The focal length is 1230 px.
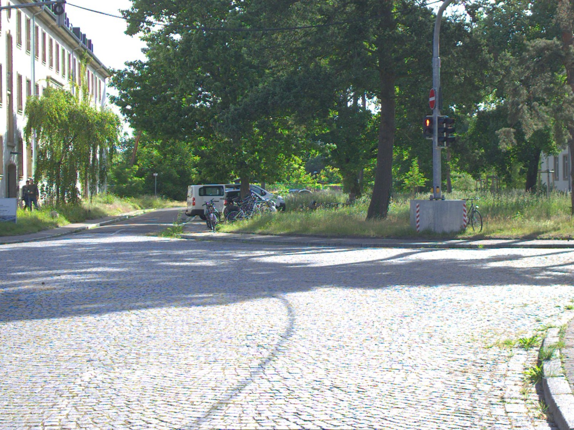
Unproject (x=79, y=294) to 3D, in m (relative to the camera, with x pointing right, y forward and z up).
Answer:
(-2.97, 17.56, -1.13)

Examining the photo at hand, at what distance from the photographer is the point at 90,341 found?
12.2 m

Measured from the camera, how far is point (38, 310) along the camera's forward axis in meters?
15.4

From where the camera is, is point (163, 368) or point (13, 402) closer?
point (13, 402)

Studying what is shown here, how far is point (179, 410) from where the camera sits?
840 cm

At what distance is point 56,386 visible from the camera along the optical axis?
31.1ft

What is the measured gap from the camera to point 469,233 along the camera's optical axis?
34.5 meters

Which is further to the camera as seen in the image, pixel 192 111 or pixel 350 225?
pixel 192 111

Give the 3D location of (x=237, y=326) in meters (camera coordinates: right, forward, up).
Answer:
(-0.54, 13.29, -1.21)

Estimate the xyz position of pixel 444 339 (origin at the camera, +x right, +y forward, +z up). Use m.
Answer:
(1.60, 12.53, -1.27)

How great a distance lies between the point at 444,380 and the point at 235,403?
2.17 metres

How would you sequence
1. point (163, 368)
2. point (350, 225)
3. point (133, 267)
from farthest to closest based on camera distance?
point (350, 225)
point (133, 267)
point (163, 368)

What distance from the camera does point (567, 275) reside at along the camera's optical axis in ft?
70.9

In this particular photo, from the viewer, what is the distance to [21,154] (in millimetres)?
62330

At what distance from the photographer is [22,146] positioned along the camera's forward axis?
62.5 meters

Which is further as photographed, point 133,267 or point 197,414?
point 133,267

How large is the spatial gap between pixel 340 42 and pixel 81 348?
89.3ft

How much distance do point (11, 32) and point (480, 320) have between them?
49091 mm

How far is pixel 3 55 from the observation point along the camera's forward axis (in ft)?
189

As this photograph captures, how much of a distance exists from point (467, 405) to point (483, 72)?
2936cm

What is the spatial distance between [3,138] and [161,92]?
27.3 feet

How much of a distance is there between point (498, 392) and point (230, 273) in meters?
12.1

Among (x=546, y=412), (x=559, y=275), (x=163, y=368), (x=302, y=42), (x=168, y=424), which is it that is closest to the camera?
(x=168, y=424)
